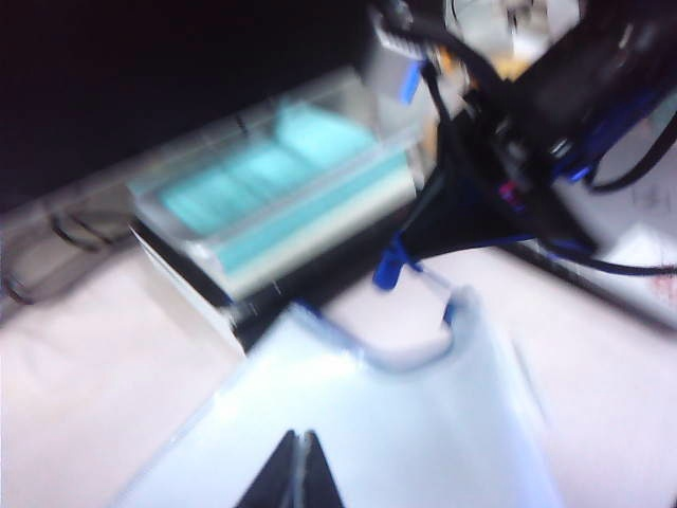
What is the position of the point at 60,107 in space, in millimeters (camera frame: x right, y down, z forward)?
(-202, -104, 340)

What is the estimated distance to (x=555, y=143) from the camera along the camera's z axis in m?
0.207

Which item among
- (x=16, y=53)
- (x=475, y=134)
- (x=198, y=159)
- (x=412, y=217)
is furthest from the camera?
(x=198, y=159)

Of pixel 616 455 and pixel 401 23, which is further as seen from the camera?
pixel 616 455

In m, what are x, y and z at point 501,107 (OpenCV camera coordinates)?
(0.069, -0.066, 0.215)

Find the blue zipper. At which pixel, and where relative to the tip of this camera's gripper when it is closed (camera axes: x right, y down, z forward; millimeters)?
[392,264], offset (35, -33, 178)

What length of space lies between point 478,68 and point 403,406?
0.919ft

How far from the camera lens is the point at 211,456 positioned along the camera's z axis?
0.384 m

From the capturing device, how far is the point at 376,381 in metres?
0.420

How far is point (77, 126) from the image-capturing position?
35.3cm

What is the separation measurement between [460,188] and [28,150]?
11.84 inches

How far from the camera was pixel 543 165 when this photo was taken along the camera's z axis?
0.679 ft

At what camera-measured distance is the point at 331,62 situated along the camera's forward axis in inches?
19.26

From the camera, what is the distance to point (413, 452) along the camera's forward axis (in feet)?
1.206

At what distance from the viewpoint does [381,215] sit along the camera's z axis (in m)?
0.530

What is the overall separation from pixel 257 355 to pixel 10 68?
28.9 cm

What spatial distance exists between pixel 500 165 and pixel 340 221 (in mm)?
301

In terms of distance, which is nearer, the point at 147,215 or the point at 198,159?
the point at 147,215
